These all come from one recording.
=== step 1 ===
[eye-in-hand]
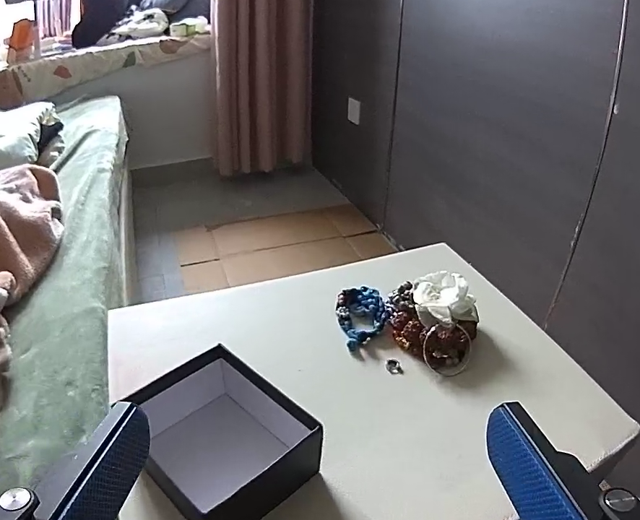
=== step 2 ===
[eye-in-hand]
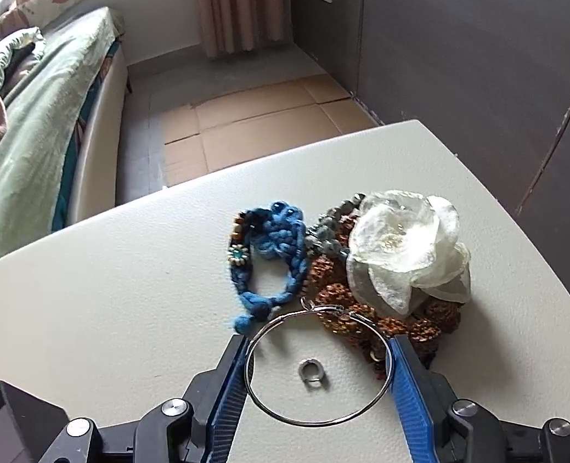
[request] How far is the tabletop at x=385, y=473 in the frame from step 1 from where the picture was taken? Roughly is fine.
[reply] From the lens, the tabletop at x=385, y=473 in the frame from step 1 is about 31cm away.
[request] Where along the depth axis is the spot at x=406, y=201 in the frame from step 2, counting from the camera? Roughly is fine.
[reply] The picture puts the spot at x=406, y=201 in the frame from step 2 at a depth of 18cm.
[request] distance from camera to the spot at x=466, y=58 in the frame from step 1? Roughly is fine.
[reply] The depth at the spot at x=466, y=58 in the frame from step 1 is 95cm.
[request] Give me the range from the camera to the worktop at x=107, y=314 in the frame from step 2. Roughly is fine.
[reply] The picture puts the worktop at x=107, y=314 in the frame from step 2 at a depth of 19cm.
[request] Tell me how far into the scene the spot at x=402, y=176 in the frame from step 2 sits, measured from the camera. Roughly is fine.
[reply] Relative to the camera, the spot at x=402, y=176 in the frame from step 2 sits at a depth of 24cm.
